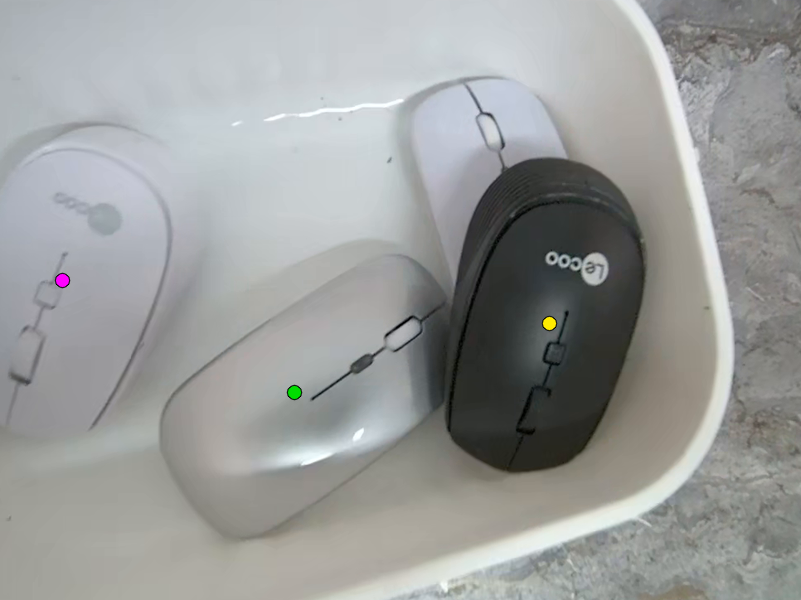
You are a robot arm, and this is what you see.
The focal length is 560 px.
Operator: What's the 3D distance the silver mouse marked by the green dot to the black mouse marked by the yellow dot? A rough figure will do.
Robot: ~4 inches.
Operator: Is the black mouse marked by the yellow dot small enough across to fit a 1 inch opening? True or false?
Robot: False.
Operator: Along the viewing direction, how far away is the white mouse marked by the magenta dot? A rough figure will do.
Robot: ~7 inches.
